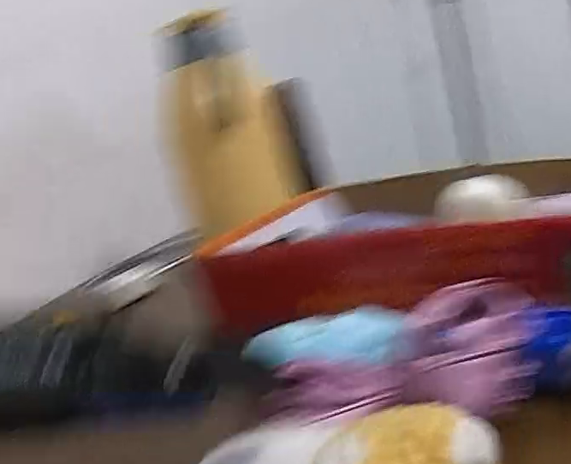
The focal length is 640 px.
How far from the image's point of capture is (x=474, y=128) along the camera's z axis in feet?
6.716

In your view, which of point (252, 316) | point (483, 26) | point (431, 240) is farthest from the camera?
point (483, 26)

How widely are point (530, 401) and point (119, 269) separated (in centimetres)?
80.7

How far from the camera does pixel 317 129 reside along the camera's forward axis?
5.319ft

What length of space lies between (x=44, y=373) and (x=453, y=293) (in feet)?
0.636

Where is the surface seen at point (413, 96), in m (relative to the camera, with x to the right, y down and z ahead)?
(0.422, -0.486, 2.159)

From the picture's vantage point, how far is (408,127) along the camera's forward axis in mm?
2131

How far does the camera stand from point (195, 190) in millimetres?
784

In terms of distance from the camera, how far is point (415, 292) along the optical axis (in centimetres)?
37.9

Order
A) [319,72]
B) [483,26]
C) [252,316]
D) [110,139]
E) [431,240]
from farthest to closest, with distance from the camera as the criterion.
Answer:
[483,26] → [319,72] → [110,139] → [252,316] → [431,240]

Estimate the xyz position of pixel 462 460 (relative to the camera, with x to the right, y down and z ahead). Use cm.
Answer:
(3.8, 4.9, 12.7)

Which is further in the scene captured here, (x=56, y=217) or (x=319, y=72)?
(x=319, y=72)

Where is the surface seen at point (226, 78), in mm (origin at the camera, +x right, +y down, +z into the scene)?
(-71, -183, 732)

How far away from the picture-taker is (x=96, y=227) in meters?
1.003

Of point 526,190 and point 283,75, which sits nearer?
point 526,190

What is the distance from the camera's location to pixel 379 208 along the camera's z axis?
620mm

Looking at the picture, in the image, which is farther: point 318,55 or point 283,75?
point 318,55

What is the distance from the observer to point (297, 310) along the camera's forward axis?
0.422 m

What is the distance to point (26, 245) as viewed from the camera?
34.85 inches

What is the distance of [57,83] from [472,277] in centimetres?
81.4

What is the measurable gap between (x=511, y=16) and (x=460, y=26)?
0.171 m

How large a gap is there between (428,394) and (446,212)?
299mm

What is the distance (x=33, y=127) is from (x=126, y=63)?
242mm
